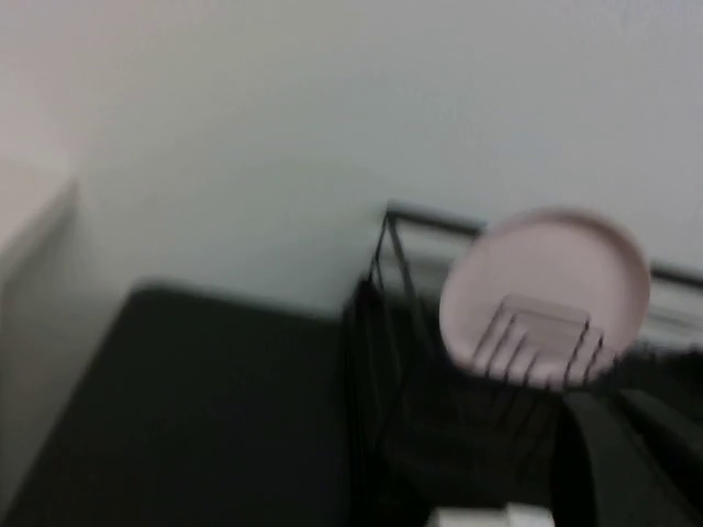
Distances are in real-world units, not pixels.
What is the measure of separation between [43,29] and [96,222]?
195 mm

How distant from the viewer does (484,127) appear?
639 millimetres

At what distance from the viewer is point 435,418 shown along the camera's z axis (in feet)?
1.987

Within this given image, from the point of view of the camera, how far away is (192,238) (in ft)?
2.309

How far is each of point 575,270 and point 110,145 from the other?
0.464 m

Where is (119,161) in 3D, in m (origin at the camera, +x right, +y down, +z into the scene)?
(-0.226, -0.110, 0.660)

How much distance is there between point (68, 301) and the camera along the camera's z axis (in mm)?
753

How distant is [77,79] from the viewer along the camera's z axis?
0.617 m

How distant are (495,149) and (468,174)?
0.115ft

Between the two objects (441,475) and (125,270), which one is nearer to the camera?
(441,475)

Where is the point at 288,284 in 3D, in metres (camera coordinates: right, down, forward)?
(-0.066, 0.014, 0.731)

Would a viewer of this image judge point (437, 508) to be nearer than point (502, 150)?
Yes

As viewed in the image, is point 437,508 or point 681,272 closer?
point 437,508

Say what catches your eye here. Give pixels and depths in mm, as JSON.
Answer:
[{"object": "plate", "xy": [546, 280], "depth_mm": 635}]

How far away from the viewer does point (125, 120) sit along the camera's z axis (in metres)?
0.638

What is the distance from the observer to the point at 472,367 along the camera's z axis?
0.657 m

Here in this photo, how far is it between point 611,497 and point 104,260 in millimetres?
709

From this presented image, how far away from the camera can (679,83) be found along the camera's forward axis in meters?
0.614
